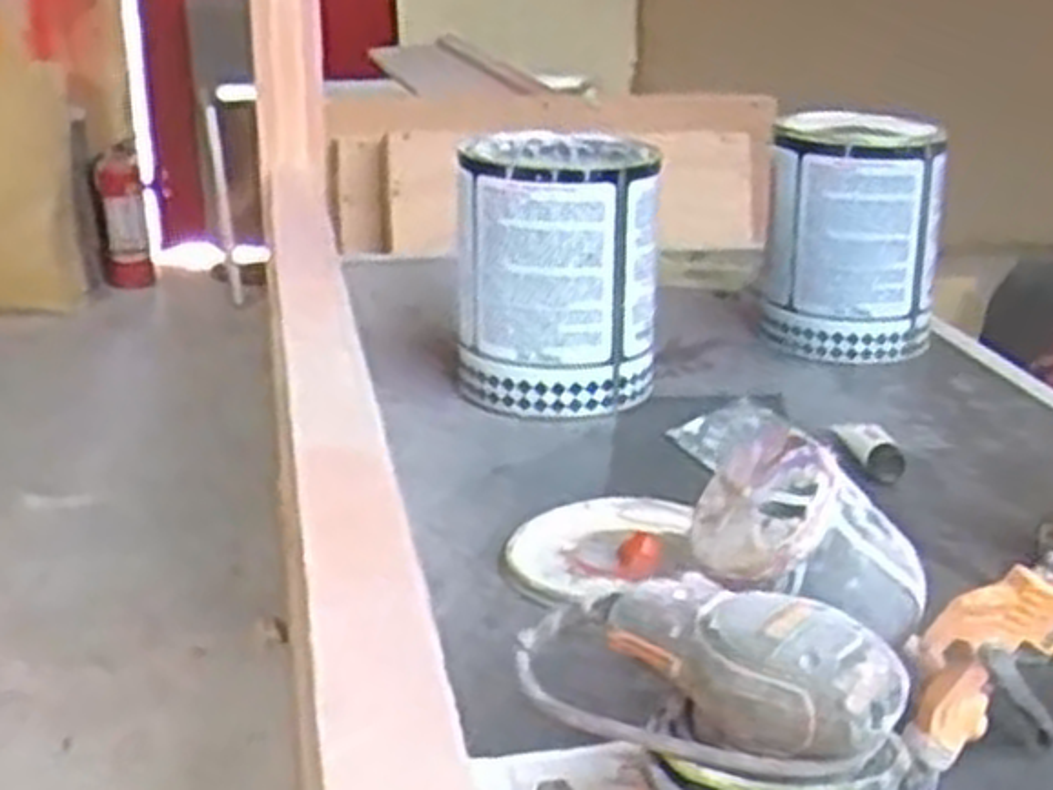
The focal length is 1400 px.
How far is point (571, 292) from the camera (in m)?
1.07
